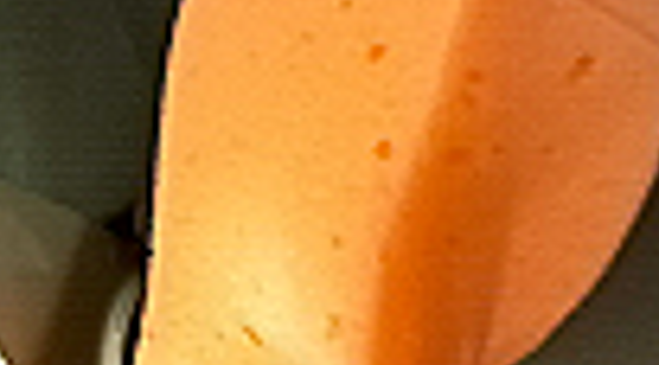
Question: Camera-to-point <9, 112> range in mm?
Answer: 345 mm

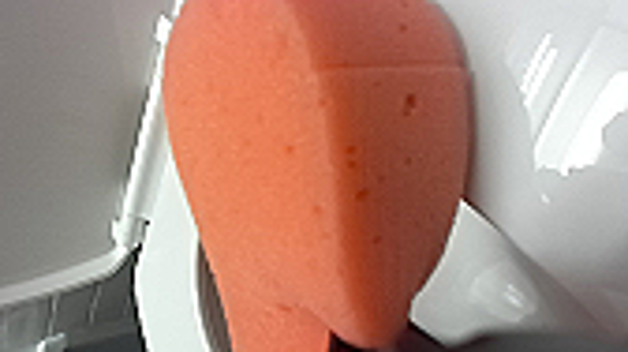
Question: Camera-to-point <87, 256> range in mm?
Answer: 328 mm

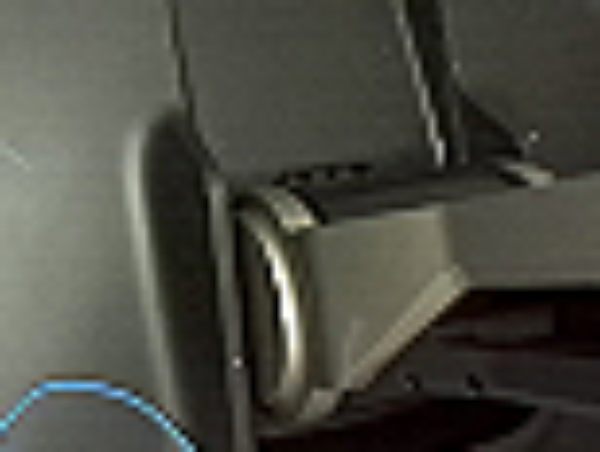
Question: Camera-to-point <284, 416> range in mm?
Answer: 354 mm

